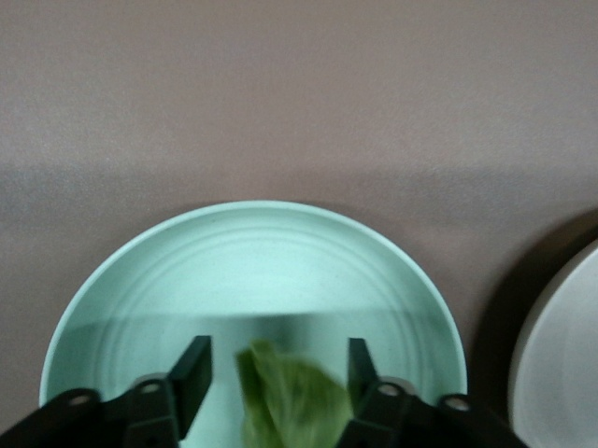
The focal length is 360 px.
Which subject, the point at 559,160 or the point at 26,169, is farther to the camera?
the point at 559,160

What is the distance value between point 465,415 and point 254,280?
0.349ft

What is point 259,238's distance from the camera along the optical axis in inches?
6.70

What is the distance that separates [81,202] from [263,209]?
0.290 ft

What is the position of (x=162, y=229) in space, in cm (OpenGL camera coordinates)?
(-5.9, 0.0, -15.3)

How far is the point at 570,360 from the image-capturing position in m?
0.193

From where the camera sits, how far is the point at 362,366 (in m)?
0.133

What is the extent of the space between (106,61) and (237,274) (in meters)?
0.115

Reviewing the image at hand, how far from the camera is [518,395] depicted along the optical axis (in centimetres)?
18.2

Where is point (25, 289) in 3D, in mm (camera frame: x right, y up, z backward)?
(-134, -30, -174)

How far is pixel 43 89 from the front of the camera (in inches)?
6.43

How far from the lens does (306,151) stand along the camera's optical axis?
176mm

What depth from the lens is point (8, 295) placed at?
6.86 inches

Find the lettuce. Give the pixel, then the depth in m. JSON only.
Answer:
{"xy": [291, 397], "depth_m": 0.161}

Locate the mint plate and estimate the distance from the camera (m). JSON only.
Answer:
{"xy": [252, 248], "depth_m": 0.172}

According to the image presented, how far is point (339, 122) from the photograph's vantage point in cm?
17.6

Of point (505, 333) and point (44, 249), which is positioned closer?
point (44, 249)

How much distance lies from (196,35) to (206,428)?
0.632ft

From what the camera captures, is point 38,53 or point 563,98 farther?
point 563,98
